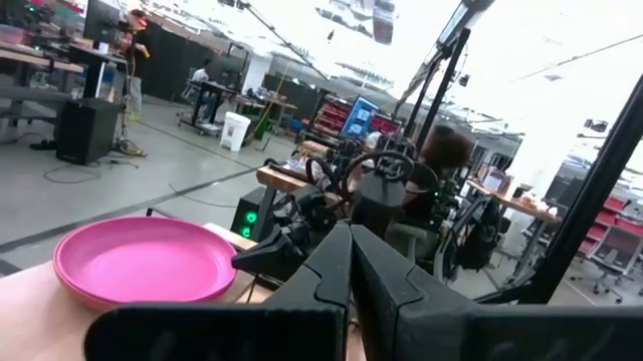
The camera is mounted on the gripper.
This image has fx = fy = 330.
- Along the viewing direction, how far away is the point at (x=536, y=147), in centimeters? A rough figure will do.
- 457 cm
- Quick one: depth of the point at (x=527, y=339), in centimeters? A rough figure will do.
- 4 cm
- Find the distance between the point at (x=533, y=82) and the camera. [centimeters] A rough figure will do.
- 459 cm
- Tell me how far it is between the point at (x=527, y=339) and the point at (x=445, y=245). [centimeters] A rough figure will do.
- 222 cm
